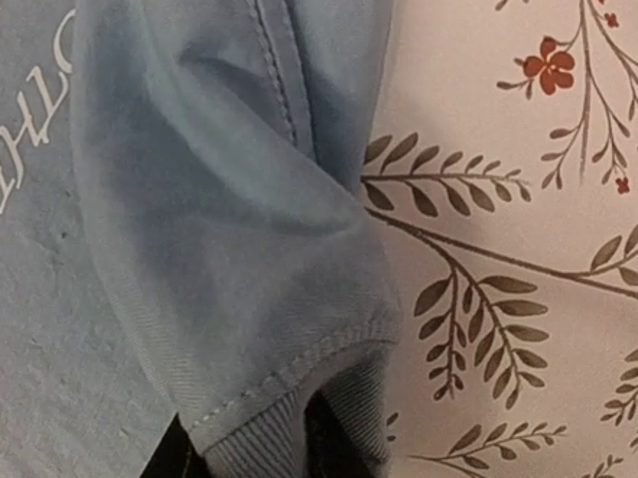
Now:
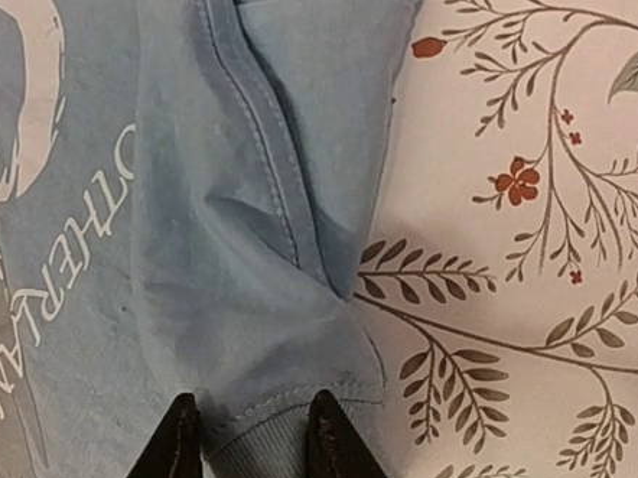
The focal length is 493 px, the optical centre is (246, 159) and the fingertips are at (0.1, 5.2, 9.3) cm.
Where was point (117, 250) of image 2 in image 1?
[55, 161]
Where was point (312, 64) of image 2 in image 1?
out of view
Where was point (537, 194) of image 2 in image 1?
[573, 82]
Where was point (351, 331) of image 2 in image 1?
[377, 250]
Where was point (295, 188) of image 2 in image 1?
[290, 56]
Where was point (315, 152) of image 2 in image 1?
[308, 17]
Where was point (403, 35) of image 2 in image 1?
out of view
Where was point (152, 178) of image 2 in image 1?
[95, 54]
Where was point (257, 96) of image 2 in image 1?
out of view
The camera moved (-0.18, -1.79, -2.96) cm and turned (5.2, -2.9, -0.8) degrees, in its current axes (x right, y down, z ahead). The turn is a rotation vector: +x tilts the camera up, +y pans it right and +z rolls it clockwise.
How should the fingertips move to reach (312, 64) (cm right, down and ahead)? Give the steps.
Same point in image 1: out of view, so can't triangulate
Depth by eye ≈ 12.7 cm
Right of the camera = (x - centre x) * depth / focal length = (312 - 246) * 12.7 / 493 = 1.7 cm
Down from the camera = (y - centre y) * depth / focal length = (64 - 159) * 12.7 / 493 = -2.4 cm
From the fingertips = (right, down, depth) - fingertips = (1.7, -2.4, 12.7) - (0.1, 5.2, 9.3) = (1.6, -7.6, 3.4) cm
Would the fingertips close on that exact spot? no
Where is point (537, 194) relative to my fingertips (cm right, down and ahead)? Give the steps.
Same point in image 1: (573, 82)
Lens distortion: too large to triangulate
Depth by eye ≈ 12.2 cm
Right of the camera ≈ 8.2 cm
Down from the camera ≈ 1.0 cm
From the fingertips = (right, down, depth) - fingertips = (8.2, 1.0, 12.2) - (0.1, 5.2, 9.3) = (8.1, -4.2, 2.9) cm
Would the fingertips close on that exact spot? no
